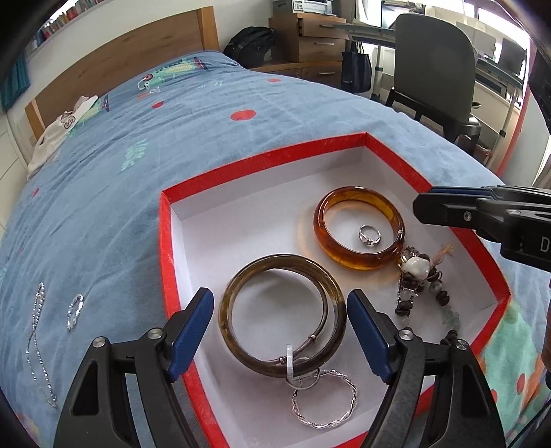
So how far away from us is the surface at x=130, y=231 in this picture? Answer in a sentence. It's roughly 0.170 m from the lens.
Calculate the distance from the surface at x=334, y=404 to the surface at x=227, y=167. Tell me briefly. Around 0.184 m, point to point.
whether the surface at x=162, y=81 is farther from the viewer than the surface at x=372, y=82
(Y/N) N
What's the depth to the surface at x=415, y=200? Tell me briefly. Looks like 0.109 m.
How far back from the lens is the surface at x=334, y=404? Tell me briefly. Approximately 0.091 m.
